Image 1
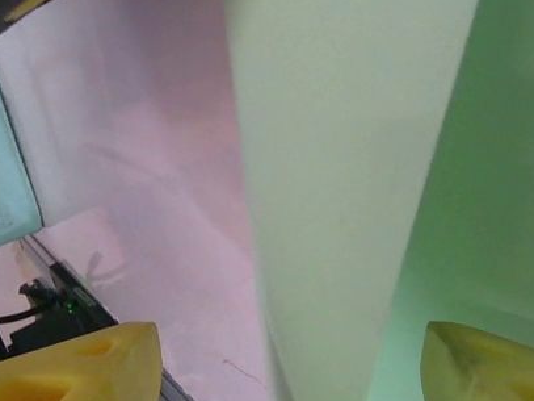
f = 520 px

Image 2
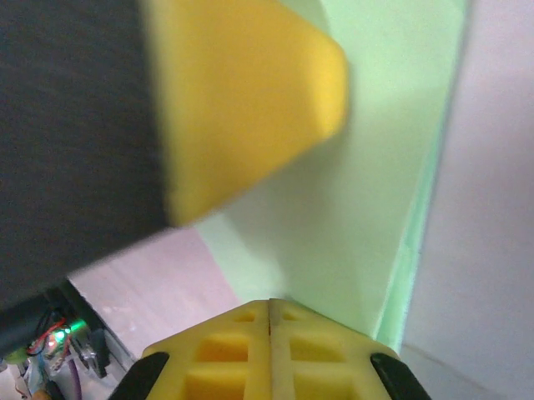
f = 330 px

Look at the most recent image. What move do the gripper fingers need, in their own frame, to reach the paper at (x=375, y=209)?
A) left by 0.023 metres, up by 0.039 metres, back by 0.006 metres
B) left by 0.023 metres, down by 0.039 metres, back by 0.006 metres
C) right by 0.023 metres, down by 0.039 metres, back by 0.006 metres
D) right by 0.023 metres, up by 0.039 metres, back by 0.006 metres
D

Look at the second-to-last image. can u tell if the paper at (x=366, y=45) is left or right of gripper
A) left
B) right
B

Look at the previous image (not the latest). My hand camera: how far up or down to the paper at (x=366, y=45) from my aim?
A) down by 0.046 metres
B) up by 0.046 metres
B

